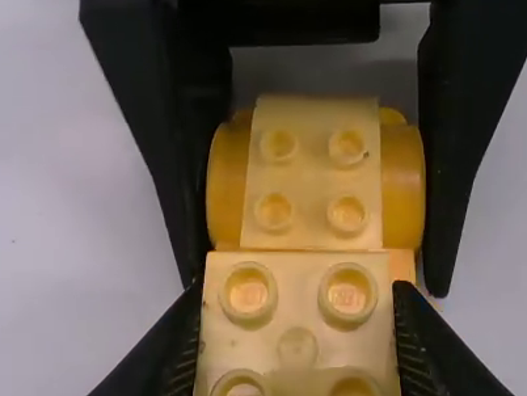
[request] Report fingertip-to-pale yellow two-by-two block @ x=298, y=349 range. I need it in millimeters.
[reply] 13 millimeters
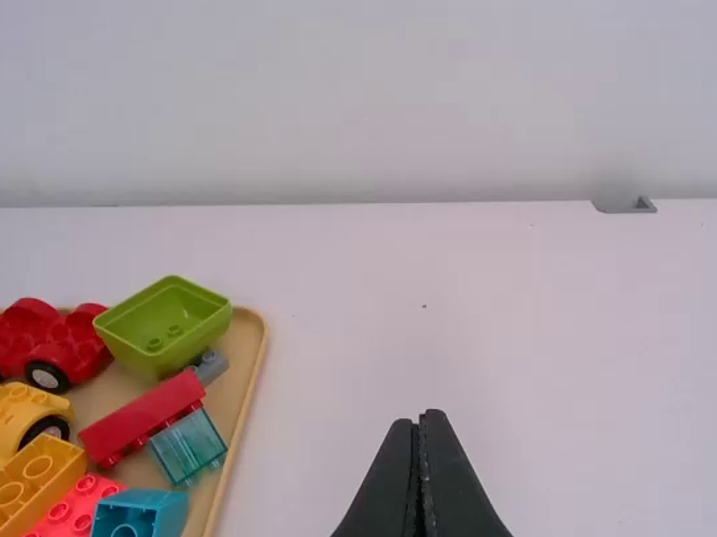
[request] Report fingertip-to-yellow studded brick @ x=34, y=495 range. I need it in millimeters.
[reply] 253 millimeters
